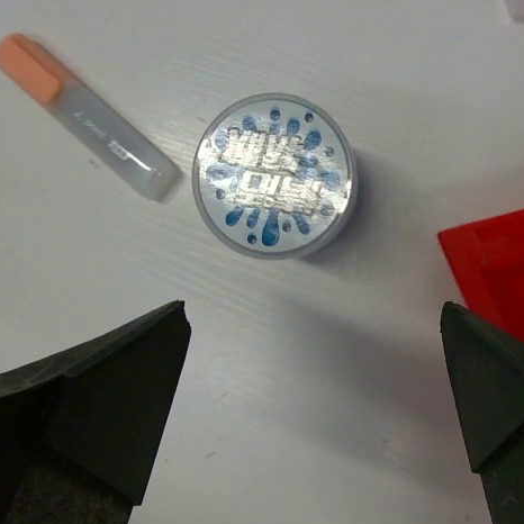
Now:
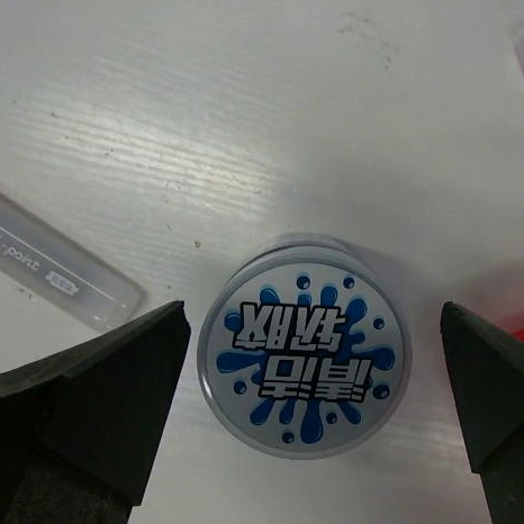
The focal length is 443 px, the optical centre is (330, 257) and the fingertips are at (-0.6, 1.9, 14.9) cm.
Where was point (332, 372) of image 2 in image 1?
[290, 188]
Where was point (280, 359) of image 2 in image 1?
[252, 174]
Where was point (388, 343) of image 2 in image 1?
[337, 169]
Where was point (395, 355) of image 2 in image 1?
[341, 180]
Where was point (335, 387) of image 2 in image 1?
[291, 202]
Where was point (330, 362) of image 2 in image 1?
[289, 180]
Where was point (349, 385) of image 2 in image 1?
[302, 201]
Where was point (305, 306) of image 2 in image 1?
[274, 133]
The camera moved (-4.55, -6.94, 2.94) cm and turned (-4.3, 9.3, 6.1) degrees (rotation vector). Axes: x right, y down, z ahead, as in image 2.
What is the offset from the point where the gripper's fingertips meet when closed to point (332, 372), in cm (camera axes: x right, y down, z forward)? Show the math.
Same point in image 1: (290, 188)
Lens distortion: small
Without the rotation = (290, 188) rotated by (4.3, -9.3, -6.1) degrees = (205, 160)
Parallax in y = 160 − 372 = -212 px
Pixels from centre = 160 − 257 = -97 px
Depth = (focal length × move down − pixels from centre × move ahead) ÷ parallax = (443 × (-6.94) − (-97) × 2.94) ÷ (-212) = (-3074.42 − (-285.18)) ÷ (-212) = -2789.24 ÷ (-212) = 13.2 cm
Right of the camera = (x − centre x) × depth ÷ focal length = (332 − 330) × 13.2 ÷ 443 = 0.1 cm
Down from the camera = (y − centre y) × depth ÷ focal length = (372 − 257) × 13.2 ÷ 443 = 3.4 cm
Offset = (right, down, depth) − fingertips = (0.1, 3.4, 13.2) − (-0.6, 1.9, 14.9) = (0.7, 1.5, -1.7) cm
Would the fingertips close on that exact spot? yes
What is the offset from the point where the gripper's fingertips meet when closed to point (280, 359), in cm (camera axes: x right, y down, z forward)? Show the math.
Same point in image 1: (252, 174)
Lens distortion: small
Without the rotation = (252, 174) rotated by (4.3, -9.3, -6.1) degrees = (162, 148)
Parallax in y = 148 − 359 = -211 px
Pixels from centre = 148 − 257 = -109 px
Depth = (focal length × move down − pixels from centre × move ahead) ÷ parallax = (443 × (-6.94) − (-109) × 2.94) ÷ (-211) = (-3074.42 − (-320.46)) ÷ (-211) = -2753.96 ÷ (-211) = 13.1 cm
Right of the camera = (x − centre x) × depth ÷ focal length = (280 − 330) × 13.1 ÷ 443 = -1.5 cm
Down from the camera = (y − centre y) × depth ÷ focal length = (359 − 257) × 13.1 ÷ 443 = 3.0 cm
Offset = (right, down, depth) − fingertips = (-1.5, 3.0, 13.1) − (-0.6, 1.9, 14.9) = (-0.9, 1.1, -1.8) cm
Would the fingertips close on that exact spot? yes
